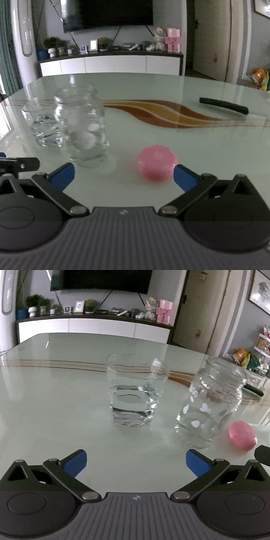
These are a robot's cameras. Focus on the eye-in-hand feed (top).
I'm trying to tell which is farther from the camera, the table at pixel 164,128 or the black remote at pixel 223,105. Tell me briefly.
My answer is the black remote.
Could you estimate how far the pink spotted cap at pixel 156,162 is from the camera? Tell me briefly.
Maybe 8.7 inches.
Taking depth into account, what's the distance between the surface at 91,156 and the black remote at pixel 223,105? Tell me briefly.
About 15.0 inches, straight-line.
How much distance separates the camera from the surface at 153,47? Tell me briefly.
Close to 65.9 inches.
Calculate the distance from the surface at 80,167 to the surface at 103,42. Tell me briefly.
Around 79.0 inches.
how far away is the surface at 138,104 from the table at pixel 164,128
Tell me briefly.
Roughly 4.9 inches.
depth from camera for the surface at 138,104
Tell me briefly.
Approximately 16.3 inches.
What depth does the camera see the surface at 139,151 at? Tell me briefly.
I'd say 10.7 inches.
